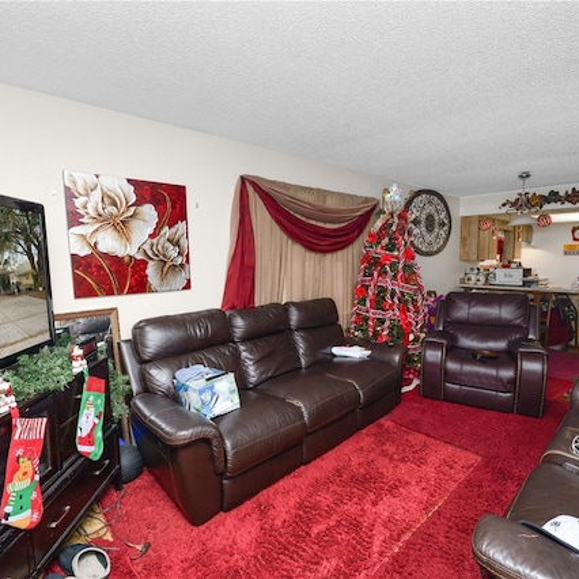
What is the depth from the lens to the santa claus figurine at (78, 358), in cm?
180.6
